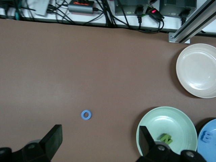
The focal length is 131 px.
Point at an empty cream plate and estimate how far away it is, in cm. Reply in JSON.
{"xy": [197, 71], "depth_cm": 47.9}
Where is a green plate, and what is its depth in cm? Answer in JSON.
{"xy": [168, 118], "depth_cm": 44.2}
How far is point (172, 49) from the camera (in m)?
0.492
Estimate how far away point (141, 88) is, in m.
0.462
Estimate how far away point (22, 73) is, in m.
0.458
